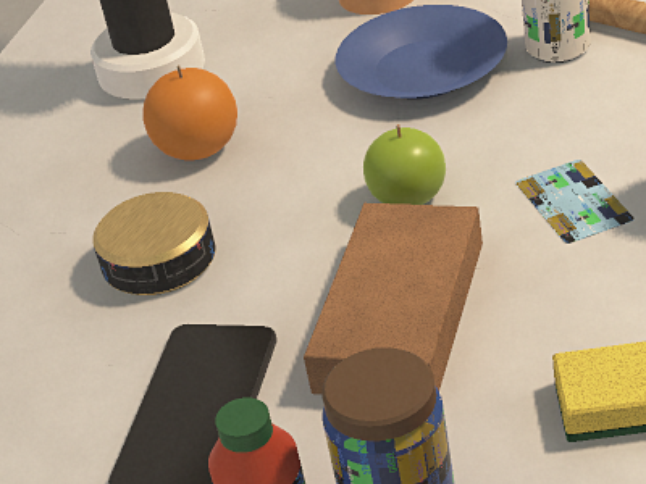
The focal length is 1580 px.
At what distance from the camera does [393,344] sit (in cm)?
100.1

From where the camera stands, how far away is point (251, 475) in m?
0.867

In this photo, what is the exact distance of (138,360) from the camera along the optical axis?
1080mm

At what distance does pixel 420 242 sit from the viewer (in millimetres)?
1078

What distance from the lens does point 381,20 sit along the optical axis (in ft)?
4.430

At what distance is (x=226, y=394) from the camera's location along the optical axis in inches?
40.43

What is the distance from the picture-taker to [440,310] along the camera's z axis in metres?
1.020

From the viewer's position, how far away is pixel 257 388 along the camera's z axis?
3.380 feet
